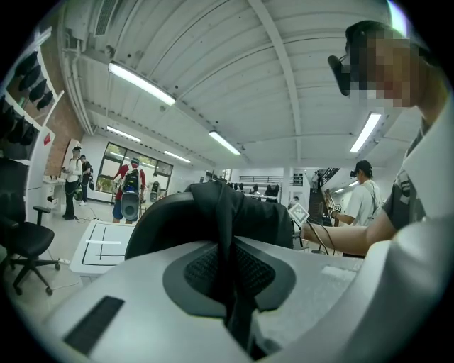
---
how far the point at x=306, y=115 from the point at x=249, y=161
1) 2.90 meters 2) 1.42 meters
1
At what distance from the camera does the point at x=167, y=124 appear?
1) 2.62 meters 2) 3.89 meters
1
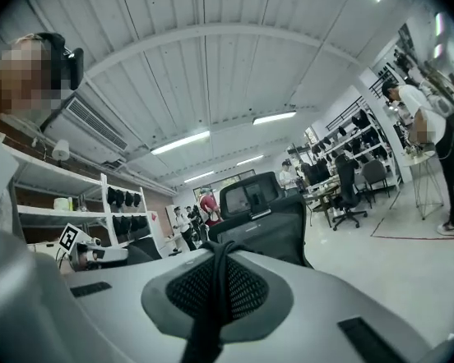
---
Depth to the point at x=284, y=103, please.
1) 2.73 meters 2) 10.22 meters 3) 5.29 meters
1
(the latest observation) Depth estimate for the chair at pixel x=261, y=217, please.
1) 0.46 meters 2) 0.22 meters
1
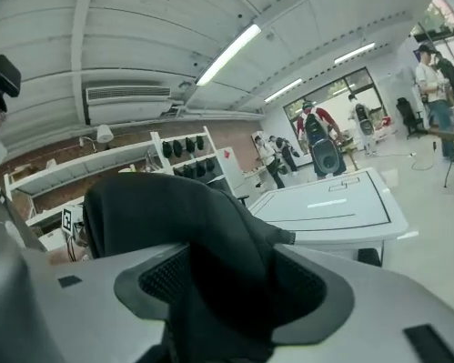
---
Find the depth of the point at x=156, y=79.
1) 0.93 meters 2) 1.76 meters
2
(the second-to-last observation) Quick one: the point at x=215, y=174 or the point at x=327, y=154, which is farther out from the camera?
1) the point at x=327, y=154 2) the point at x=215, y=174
2
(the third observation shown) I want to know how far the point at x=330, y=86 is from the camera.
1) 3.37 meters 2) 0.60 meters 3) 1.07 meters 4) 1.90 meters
1
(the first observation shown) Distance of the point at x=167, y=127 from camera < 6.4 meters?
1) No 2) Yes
2
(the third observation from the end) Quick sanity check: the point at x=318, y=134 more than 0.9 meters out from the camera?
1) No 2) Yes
2
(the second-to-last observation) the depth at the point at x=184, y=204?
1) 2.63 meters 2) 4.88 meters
2
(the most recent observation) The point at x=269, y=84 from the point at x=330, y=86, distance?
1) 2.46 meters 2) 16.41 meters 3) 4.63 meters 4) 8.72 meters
1
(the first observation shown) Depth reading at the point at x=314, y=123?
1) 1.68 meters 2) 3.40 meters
1
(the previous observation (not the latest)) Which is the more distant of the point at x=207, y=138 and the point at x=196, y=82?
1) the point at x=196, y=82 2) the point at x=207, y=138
2
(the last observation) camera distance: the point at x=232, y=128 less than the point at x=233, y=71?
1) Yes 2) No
2
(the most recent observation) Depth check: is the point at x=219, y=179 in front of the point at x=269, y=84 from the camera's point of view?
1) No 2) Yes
2
